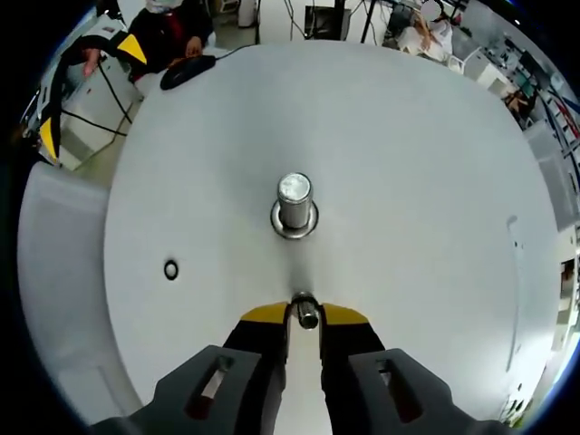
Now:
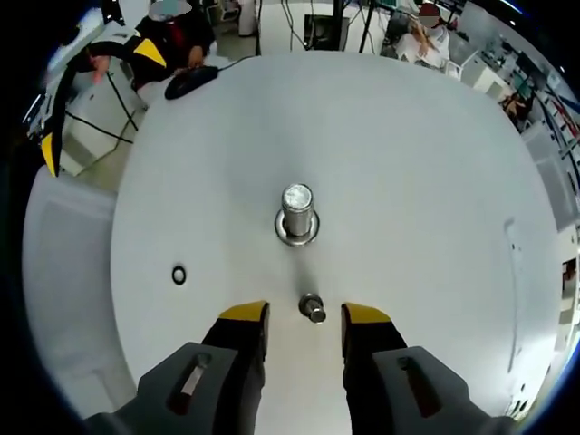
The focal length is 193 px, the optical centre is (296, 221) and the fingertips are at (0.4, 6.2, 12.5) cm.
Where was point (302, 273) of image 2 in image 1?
[298, 268]
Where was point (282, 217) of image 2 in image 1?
[278, 208]
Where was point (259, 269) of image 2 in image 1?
[254, 264]
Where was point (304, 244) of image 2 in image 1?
[301, 237]
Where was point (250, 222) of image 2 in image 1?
[245, 215]
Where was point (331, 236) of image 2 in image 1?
[328, 228]
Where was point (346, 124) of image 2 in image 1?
[346, 113]
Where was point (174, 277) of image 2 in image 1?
[166, 272]
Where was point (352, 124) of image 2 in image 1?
[352, 114]
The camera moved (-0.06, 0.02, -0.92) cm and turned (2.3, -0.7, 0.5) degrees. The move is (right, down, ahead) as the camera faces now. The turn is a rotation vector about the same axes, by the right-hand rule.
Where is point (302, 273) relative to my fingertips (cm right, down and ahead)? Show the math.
Match in image 1: (298, 268)
Lens distortion: small
With the camera's turn undone = (298, 268) rotated by (-2.3, 0.7, -0.5) degrees = (301, 276)
Shift in y = 276 - 273 = 3 px, too small to triangulate
Estimated depth ≈ 15.9 cm
Right of the camera = (x - centre x) * depth / focal length = (302 - 296) * 15.9 / 193 = 0.5 cm
Down from the camera = (y - centre y) * depth / focal length = (273 - 221) * 15.9 / 193 = 4.3 cm
Offset = (right, down, depth) - fingertips = (0.5, 4.3, 15.9) - (0.4, 6.2, 12.5) = (0.1, -1.9, 3.4) cm
If I closed now, would that point be between the fingertips? no
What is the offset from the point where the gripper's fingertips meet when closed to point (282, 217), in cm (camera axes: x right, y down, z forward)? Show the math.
Match in image 1: (278, 208)
Lens distortion: small
With the camera's turn undone = (278, 208) rotated by (-2.3, 0.7, -0.5) degrees = (280, 216)
Shift in x = 280 - 282 = -2 px, too small to triangulate
Estimated depth ≈ 15.9 cm
Right of the camera = (x - centre x) * depth / focal length = (282 - 296) * 15.9 / 193 = -1.2 cm
Down from the camera = (y - centre y) * depth / focal length = (217 - 221) * 15.9 / 193 = -0.3 cm
Offset = (right, down, depth) - fingertips = (-1.2, -0.3, 15.9) - (0.4, 6.2, 12.5) = (-1.6, -6.5, 3.4) cm
If I closed now, would that point be between the fingertips? no
